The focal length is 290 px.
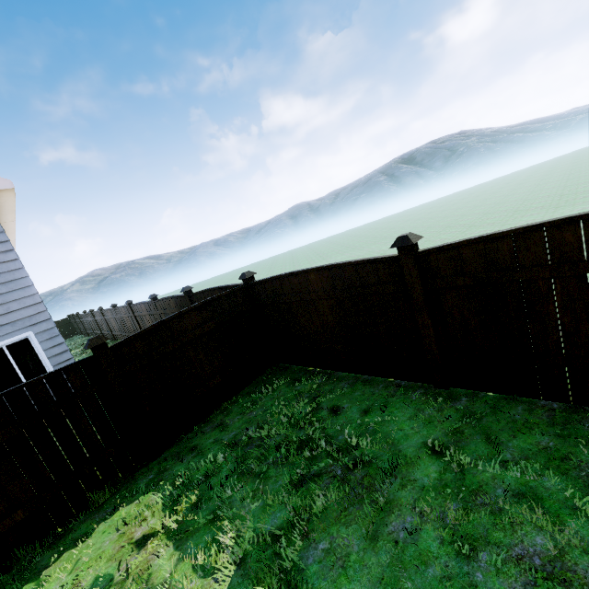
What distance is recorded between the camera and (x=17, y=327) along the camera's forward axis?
25.4 ft

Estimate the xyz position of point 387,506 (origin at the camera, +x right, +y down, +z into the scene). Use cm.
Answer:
(91, 206, 287)

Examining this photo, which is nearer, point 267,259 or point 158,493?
point 158,493

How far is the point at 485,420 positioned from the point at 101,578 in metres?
4.59

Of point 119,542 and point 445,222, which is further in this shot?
point 445,222

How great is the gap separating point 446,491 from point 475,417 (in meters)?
1.09

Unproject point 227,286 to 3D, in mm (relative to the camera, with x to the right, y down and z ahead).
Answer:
(-1601, -188, 7066)

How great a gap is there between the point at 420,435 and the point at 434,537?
3.82 ft

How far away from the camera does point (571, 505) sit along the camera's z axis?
2375 mm

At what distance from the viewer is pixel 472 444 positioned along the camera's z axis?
10.5 feet

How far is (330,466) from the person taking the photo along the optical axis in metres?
3.54

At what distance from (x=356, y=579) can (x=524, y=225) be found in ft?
11.6

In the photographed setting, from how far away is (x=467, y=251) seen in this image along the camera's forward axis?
336 cm

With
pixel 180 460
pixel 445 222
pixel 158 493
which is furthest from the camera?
pixel 445 222

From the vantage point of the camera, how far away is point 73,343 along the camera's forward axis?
22.7m

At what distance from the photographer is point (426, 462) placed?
10.4 feet

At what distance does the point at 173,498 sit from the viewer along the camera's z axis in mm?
3924

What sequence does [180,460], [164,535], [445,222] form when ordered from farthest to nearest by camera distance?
1. [445,222]
2. [180,460]
3. [164,535]

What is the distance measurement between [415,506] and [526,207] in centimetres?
1896

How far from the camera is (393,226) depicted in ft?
97.7

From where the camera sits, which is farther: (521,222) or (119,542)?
(521,222)

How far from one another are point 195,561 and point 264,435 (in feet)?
5.65

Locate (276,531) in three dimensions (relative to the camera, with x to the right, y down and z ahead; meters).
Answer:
(-0.18, 2.38, 2.96)
